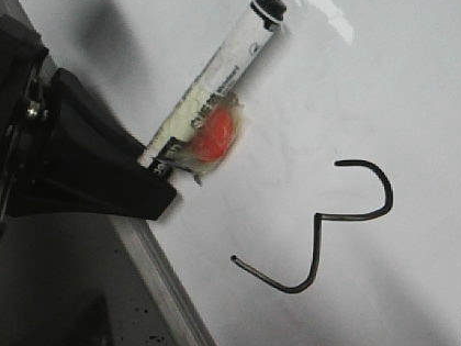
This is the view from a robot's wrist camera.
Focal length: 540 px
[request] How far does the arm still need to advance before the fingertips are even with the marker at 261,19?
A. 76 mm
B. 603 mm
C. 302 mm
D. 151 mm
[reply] D.
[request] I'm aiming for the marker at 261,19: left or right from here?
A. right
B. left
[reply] B.
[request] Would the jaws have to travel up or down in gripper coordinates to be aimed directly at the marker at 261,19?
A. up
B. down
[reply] A.
